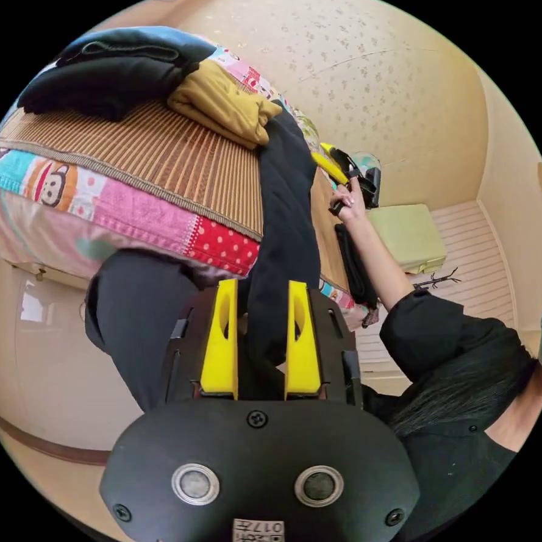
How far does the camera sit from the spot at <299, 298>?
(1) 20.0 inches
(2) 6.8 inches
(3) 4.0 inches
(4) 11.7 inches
3
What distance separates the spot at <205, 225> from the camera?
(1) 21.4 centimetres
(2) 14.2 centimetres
1
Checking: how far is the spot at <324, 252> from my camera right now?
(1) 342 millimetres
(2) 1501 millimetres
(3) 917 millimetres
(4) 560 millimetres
4
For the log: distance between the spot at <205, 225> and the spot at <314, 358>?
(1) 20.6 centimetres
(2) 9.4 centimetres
1
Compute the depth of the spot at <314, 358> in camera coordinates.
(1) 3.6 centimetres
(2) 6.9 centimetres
2
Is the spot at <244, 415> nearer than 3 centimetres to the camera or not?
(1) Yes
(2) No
2
